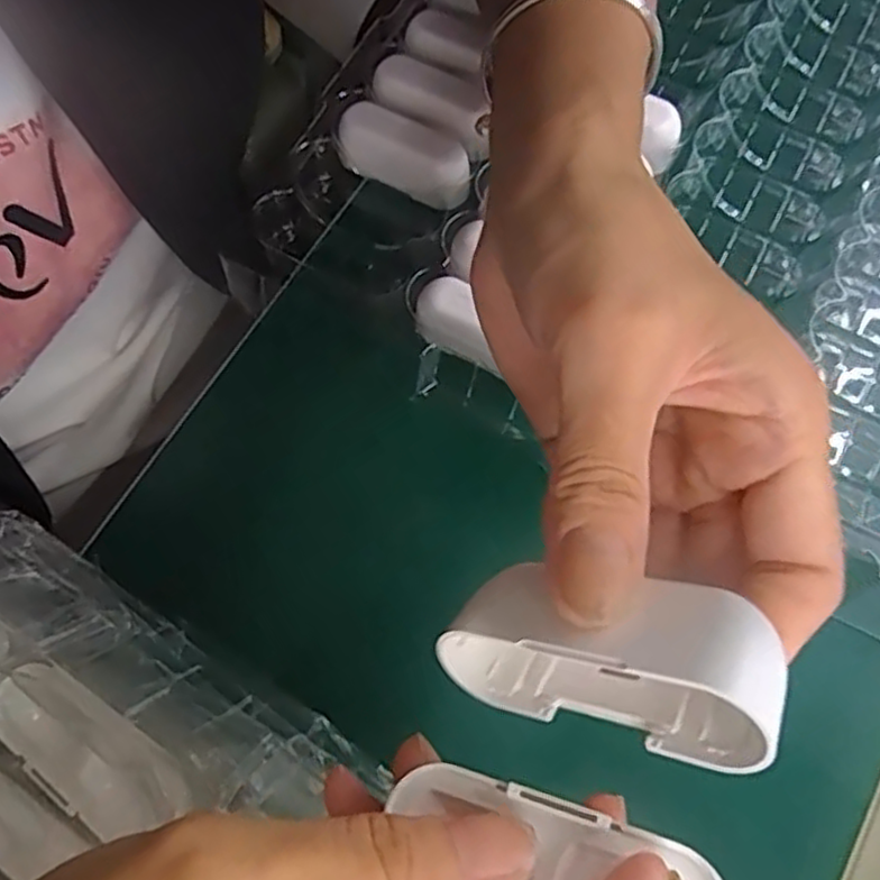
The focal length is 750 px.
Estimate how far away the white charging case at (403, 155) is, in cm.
34.4
